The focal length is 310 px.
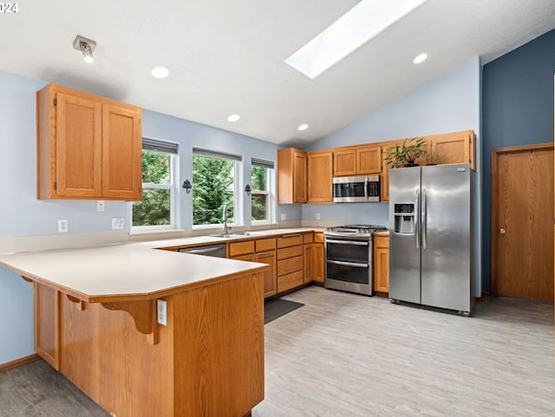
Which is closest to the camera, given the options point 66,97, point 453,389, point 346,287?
point 453,389

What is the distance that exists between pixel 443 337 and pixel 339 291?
1784mm

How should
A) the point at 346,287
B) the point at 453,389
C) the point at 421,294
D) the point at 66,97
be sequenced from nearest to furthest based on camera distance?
the point at 453,389 → the point at 66,97 → the point at 421,294 → the point at 346,287

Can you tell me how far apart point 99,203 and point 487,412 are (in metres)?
3.51

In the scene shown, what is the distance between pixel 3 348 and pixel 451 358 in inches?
143

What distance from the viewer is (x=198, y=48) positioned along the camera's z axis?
2.84 meters

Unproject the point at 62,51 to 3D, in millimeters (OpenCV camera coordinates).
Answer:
(-1674, -1228, 2488)

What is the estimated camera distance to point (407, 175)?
392cm

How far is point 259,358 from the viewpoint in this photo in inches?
76.4

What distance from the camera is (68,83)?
284cm

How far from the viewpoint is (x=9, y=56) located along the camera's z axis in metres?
2.45

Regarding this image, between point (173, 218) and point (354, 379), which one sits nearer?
point (354, 379)

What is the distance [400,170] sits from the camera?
3980 mm

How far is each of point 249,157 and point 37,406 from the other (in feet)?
12.0

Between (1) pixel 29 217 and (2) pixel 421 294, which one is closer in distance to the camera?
(1) pixel 29 217

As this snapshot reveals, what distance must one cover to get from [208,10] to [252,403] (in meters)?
2.81

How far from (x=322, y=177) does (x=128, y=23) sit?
3596 mm

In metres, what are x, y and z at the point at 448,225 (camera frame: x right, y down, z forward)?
(2.04, 0.20, 3.65)

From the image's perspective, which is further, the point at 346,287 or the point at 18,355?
the point at 346,287

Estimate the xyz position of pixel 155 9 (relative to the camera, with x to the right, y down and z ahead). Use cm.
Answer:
(-90, -148, 234)

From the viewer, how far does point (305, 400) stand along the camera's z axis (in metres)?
2.05

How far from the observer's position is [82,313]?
2.11 m

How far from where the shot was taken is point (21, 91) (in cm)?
264
